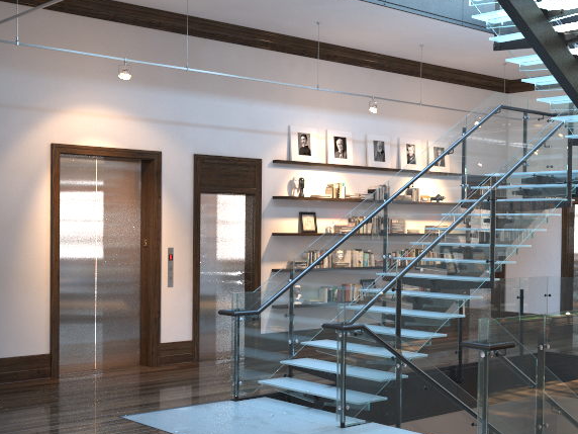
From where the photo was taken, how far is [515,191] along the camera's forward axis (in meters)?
9.71

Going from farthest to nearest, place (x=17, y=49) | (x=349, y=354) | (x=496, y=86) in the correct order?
(x=496, y=86), (x=17, y=49), (x=349, y=354)

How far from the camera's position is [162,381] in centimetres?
1017

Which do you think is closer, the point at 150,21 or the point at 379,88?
the point at 150,21

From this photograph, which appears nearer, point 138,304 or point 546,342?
point 546,342

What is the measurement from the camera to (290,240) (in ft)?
41.6

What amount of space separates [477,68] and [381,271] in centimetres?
556

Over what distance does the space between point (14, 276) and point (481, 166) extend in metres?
5.97

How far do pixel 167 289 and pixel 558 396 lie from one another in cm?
553

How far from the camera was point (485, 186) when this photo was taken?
368 inches

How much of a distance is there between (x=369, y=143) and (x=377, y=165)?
366mm

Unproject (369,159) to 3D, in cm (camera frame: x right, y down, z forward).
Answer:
(122, -87, 1364)

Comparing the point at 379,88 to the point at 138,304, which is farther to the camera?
the point at 379,88

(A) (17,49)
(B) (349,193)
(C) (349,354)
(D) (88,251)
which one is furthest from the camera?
(B) (349,193)

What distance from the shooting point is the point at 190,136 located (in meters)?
11.6

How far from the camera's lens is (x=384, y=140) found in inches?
547

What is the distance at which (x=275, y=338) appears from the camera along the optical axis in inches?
371

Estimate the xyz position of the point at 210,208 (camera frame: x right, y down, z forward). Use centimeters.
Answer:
(-104, -11, 1203)

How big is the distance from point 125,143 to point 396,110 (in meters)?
4.90

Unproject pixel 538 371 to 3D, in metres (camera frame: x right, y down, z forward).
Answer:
(2.02, 1.25, 7.16)

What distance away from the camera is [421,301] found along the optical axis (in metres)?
8.70

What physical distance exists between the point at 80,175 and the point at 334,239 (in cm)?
323

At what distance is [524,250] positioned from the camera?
51.5 ft
